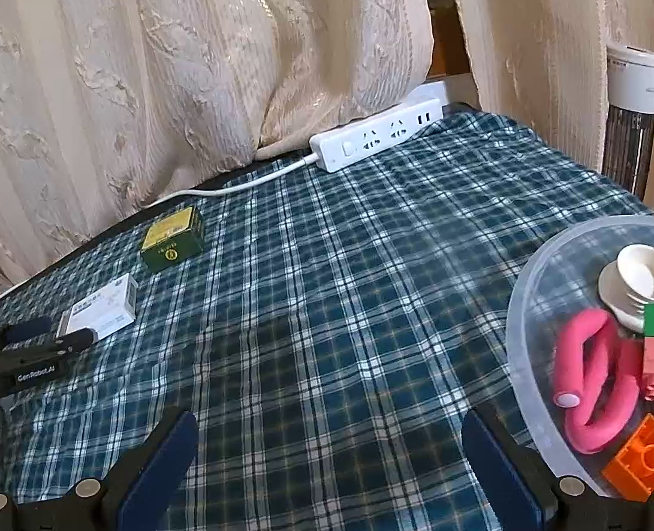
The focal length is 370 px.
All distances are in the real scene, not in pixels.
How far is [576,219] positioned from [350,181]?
239 mm

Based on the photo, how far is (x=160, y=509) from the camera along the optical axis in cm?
7.2

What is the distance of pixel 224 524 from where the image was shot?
152 millimetres

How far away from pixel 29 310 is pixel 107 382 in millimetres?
340

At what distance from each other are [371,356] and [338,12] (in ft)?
1.271

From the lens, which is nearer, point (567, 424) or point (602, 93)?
point (567, 424)

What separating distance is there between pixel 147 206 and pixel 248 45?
298 mm

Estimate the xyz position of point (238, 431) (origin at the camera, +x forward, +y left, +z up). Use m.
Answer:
(0.198, 0.053, -0.097)

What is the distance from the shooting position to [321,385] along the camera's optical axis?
0.208 m

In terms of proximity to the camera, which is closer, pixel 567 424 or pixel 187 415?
pixel 187 415

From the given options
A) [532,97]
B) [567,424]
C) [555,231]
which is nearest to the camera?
[567,424]

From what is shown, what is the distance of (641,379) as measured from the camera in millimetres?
124

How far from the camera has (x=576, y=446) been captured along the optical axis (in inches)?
4.95

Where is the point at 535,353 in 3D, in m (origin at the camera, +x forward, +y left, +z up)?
(0.180, -0.118, -0.047)

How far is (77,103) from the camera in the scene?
16.03 inches

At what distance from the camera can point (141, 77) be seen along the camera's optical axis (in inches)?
16.29

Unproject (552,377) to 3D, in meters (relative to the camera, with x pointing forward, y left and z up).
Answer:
(0.166, -0.122, -0.057)

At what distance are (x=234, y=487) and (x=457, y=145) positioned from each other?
41.7cm

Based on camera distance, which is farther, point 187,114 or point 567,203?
point 187,114

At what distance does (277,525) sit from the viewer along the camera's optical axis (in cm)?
14.7

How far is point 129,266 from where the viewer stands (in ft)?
1.348

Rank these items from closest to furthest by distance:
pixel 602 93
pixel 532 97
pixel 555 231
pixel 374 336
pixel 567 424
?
1. pixel 567 424
2. pixel 374 336
3. pixel 555 231
4. pixel 602 93
5. pixel 532 97

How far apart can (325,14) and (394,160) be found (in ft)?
0.744
